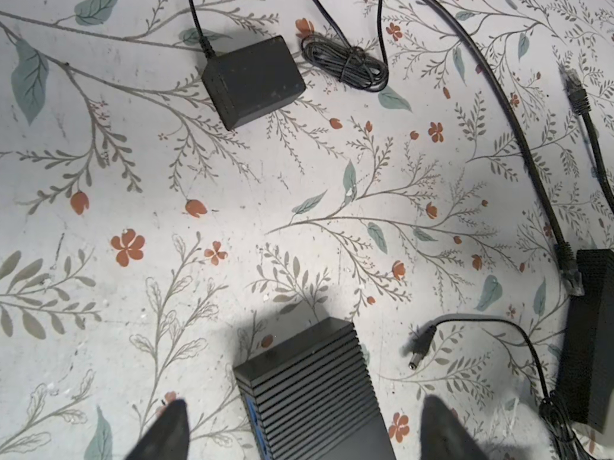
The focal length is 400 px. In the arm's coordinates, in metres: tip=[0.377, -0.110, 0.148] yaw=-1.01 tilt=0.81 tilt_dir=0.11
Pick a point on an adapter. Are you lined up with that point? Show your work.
Adapter: at (253, 80)
Where the gripper would land if it went straight down: (193, 356)
Gap right in the picture ≈ 0.019 m
Gap up in the picture ≈ 0.139 m
Picture right, in the arm's axes = (cos(yaw), sin(yaw)) = (cos(-1.01), sin(-1.01)) = (0.532, -0.847)
Picture up, in the arm's axes = (-sin(yaw), cos(yaw)) = (0.847, 0.532)
Move = gap right × picture right + gap up × picture up = 0.019 × (0.532, -0.847) + 0.139 × (0.847, 0.532) = (0.128, 0.058) m
Goal = tip + move = (0.377, -0.110) + (0.128, 0.058) = (0.505, -0.052) m
Distance to move = √(0.128² + 0.058²) = 0.141 m
Lined up (within 0.02 m)? 0.141 ≥ 0.02, so no
